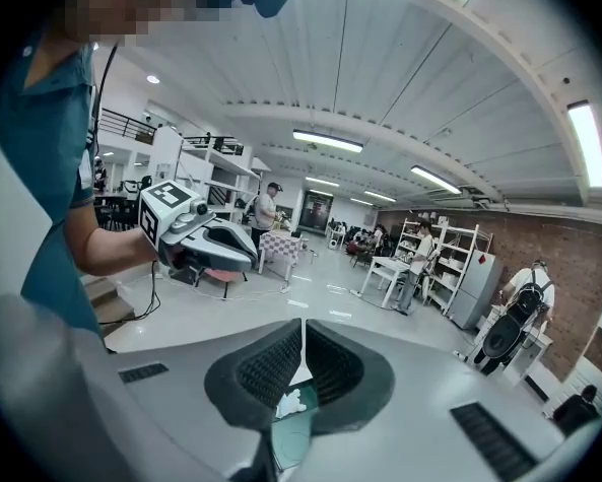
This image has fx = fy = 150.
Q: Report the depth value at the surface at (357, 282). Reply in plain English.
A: It's roughly 3.88 metres from the lens.
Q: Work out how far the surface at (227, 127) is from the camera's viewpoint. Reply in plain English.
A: Looks like 3.07 metres.
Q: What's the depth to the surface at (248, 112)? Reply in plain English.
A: 2.43 metres, roughly.
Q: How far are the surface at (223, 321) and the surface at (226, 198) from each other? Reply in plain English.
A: Straight line: 7.29 metres.
